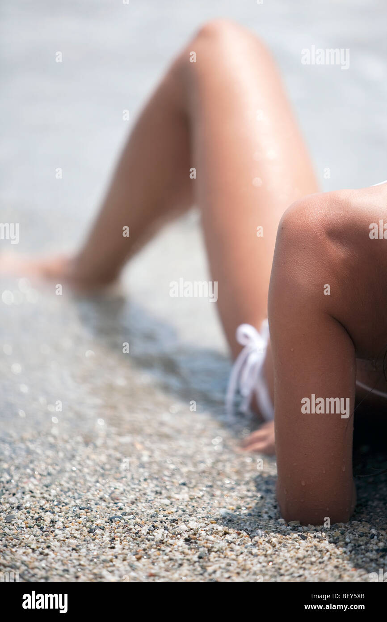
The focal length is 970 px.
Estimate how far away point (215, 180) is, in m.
1.415
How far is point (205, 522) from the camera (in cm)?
110.2
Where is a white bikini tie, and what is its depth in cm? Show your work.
Position in the image: (250, 371)
Opposite edges: (245, 411), (251, 326)
Size in pixels = sqrt((251 - 245)^2 + (411 - 326)^2) = 85 px
Actual size ≈ 12.0 cm
Distance = focal length * actual size / size in pixels = 970 * 12.0 / 85 = 136.9 cm
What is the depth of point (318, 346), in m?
1.033
